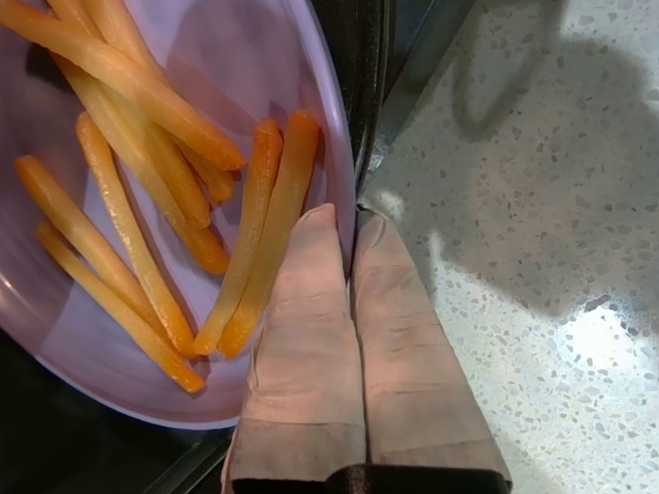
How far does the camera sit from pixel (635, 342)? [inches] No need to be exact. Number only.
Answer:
7
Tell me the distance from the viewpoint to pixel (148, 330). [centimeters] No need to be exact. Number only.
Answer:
17
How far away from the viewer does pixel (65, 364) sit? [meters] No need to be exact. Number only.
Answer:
0.19
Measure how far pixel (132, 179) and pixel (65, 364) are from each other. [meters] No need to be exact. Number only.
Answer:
0.08
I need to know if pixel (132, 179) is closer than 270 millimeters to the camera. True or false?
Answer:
true
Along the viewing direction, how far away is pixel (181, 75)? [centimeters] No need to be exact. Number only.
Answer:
15
